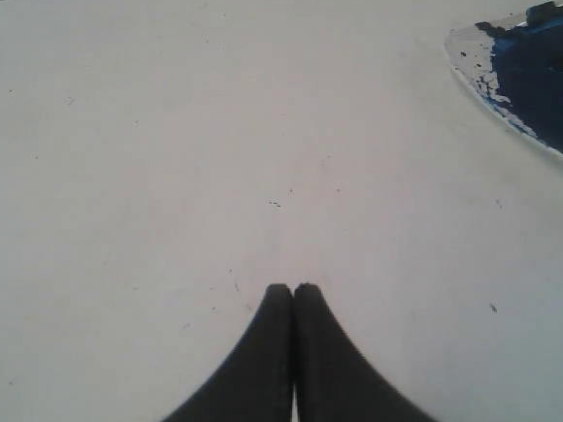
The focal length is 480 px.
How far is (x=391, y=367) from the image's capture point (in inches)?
9.33

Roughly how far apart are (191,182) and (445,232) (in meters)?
0.180

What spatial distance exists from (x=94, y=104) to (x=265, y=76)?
0.529ft

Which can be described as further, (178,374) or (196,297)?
(196,297)

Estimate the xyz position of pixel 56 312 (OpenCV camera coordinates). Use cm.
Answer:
(-13.3, 6.0, 28.9)

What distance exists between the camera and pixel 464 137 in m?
0.345

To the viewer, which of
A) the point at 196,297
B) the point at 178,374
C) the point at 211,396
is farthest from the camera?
the point at 196,297

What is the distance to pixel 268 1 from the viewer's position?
0.545 metres

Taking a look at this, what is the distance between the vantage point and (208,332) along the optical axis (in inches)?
10.40

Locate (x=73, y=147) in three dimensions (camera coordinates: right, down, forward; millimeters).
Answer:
(-174, -53, 403)

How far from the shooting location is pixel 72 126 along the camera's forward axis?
425 millimetres

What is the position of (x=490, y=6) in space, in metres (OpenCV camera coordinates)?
(0.207, -0.203, 0.469)

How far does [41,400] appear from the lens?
0.822ft

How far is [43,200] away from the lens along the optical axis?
36.2 centimetres

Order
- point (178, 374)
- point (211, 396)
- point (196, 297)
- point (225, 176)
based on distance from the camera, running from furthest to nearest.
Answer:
1. point (225, 176)
2. point (196, 297)
3. point (178, 374)
4. point (211, 396)

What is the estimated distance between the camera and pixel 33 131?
42.9 centimetres

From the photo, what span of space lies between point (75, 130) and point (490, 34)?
370 millimetres

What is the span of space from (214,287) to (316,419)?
0.223m

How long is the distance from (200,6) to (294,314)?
54.2 cm

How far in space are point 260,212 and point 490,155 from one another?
163 mm

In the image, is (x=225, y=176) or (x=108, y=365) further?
(x=225, y=176)

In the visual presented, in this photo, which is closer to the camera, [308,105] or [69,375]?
[69,375]

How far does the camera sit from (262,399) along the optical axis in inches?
2.80
